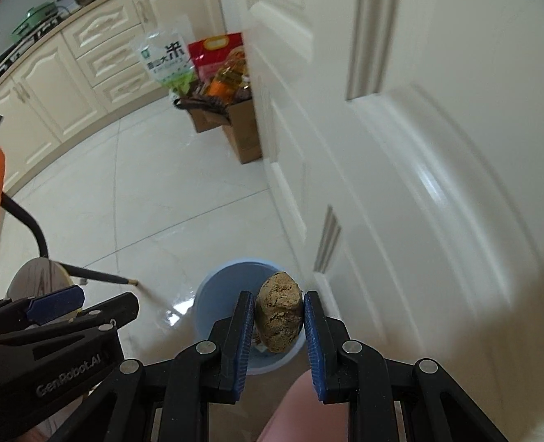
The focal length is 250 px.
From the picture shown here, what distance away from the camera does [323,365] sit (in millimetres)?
70

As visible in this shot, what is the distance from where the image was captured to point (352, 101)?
0.162 meters

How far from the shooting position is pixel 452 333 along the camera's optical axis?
0.384 feet

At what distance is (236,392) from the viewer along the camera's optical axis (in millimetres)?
63

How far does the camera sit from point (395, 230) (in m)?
0.165

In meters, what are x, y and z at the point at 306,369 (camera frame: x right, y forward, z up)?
(0.103, 0.670, -0.450)

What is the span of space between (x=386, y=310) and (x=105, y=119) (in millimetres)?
1774

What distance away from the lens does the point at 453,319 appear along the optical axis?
11.5 cm

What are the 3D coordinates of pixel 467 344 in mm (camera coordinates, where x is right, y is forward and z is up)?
(114, 101, -69)

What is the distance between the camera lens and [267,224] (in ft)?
2.987

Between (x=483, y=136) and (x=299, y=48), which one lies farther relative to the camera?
(x=299, y=48)

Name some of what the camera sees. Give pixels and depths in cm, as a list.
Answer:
- bin (217, 288): 58.0 cm

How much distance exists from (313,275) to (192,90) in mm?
1037

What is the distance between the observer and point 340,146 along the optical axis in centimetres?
21.4

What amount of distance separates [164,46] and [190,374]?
1.452 meters

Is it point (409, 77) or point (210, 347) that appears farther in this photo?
point (409, 77)

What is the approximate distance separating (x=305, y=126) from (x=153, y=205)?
2.921 feet

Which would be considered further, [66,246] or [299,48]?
[66,246]
